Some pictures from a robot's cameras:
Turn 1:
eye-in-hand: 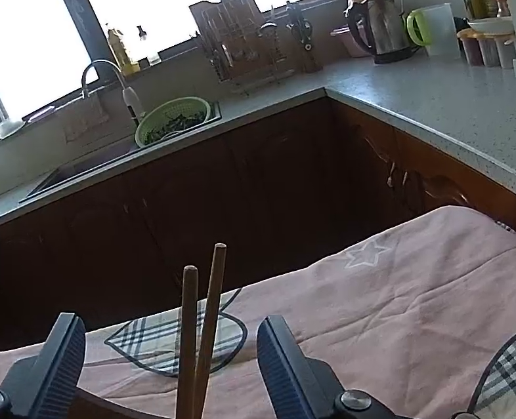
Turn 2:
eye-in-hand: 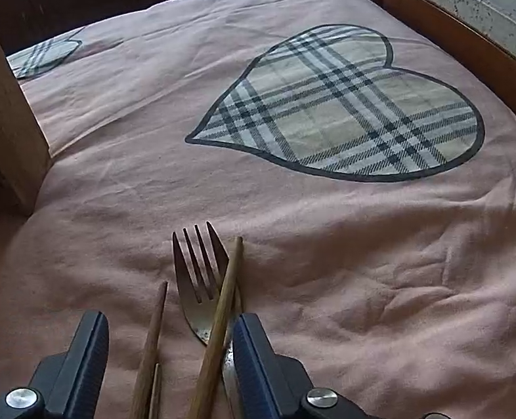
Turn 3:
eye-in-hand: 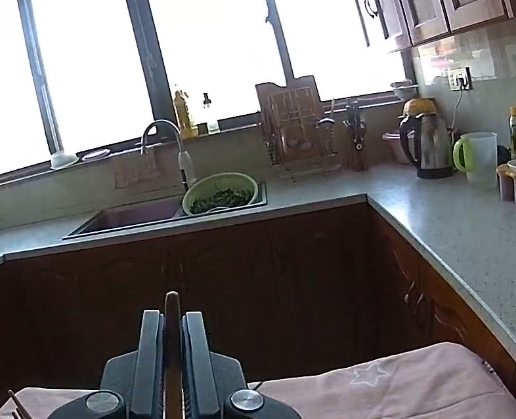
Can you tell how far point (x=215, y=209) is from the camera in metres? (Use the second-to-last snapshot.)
0.2m
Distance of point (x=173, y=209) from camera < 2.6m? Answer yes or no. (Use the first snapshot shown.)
yes
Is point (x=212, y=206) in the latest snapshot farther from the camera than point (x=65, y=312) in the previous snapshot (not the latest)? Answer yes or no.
yes
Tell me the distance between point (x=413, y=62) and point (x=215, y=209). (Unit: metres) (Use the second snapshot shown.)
0.2m
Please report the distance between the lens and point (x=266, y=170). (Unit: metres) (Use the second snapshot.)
0.2m
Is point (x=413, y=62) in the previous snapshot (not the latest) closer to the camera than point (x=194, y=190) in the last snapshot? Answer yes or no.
yes
